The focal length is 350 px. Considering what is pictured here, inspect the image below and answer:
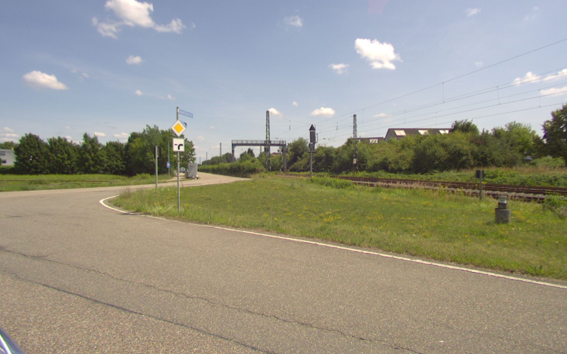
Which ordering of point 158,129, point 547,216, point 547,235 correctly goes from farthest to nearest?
point 158,129
point 547,216
point 547,235

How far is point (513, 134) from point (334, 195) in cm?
4228

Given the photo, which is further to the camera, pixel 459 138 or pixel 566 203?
pixel 459 138

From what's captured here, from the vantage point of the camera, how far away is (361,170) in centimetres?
6769

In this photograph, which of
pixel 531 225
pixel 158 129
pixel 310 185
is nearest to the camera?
pixel 531 225

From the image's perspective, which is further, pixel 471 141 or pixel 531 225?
pixel 471 141

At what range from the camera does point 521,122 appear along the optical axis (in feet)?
198

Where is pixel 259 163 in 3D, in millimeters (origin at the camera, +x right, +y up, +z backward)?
(-4067, 2250, -57627)

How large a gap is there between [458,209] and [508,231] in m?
6.60

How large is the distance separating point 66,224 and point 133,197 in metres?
7.13

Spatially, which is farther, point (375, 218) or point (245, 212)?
point (245, 212)

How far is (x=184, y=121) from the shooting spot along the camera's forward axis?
11.8 metres

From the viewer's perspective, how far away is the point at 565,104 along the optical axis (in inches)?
1550

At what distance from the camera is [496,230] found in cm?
834

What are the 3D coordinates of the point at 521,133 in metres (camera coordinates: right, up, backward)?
(39.17, 7.08, -58.09)

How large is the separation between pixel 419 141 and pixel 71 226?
59052 mm

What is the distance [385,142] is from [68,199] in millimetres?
68323

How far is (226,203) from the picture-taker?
15.1 meters

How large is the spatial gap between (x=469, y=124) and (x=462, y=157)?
1462cm

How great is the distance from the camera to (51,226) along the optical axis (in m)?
8.52

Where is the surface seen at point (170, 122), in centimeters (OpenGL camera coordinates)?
(-368, 172, -1123)

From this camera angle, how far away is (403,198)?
2018cm

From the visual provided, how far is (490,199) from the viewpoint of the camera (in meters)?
16.4
